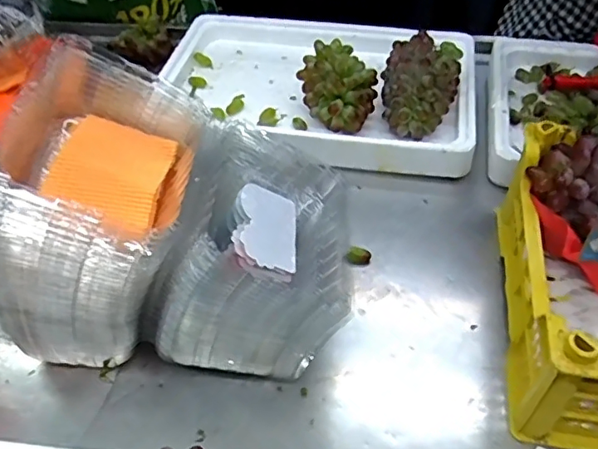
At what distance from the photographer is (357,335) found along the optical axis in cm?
59.7

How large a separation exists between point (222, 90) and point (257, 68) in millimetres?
84

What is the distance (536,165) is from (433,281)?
0.172 metres

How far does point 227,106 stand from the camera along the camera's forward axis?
0.904 metres

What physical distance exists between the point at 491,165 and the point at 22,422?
634 millimetres

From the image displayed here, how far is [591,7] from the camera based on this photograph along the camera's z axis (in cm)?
93.9

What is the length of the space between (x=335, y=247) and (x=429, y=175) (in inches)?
10.72

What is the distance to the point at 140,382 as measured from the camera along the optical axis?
0.571 metres

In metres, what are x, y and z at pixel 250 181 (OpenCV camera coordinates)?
(-0.048, -0.042, 0.544)

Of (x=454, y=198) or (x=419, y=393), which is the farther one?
(x=454, y=198)

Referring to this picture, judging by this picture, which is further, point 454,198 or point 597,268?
point 454,198

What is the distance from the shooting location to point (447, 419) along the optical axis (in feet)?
1.730

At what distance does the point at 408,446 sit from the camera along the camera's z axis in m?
0.512

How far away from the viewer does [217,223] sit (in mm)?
529

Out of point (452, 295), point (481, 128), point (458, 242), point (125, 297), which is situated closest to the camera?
point (125, 297)

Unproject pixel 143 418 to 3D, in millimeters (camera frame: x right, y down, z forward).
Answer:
(-152, 189, 544)

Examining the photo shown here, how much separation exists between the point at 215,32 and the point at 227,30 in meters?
0.023

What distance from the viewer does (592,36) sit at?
0.958 m

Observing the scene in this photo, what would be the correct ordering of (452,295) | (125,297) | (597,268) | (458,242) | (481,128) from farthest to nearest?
1. (481,128)
2. (458,242)
3. (452,295)
4. (597,268)
5. (125,297)

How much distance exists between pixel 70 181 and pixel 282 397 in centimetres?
28.5

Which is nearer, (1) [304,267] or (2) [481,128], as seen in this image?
(1) [304,267]

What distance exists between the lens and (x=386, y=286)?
2.110 feet

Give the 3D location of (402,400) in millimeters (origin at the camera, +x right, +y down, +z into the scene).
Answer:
(101, 172, 543)
